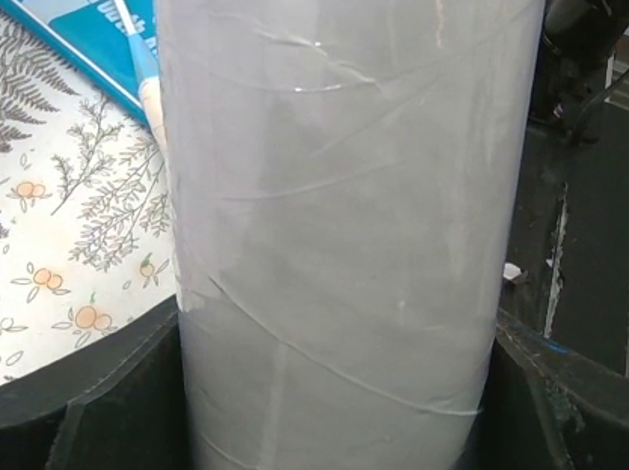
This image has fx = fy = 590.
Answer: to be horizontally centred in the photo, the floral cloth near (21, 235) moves right.
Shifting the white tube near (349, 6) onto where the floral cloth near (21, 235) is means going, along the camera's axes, 19 centimetres left, 3 centimetres down and 28 centimetres forward.
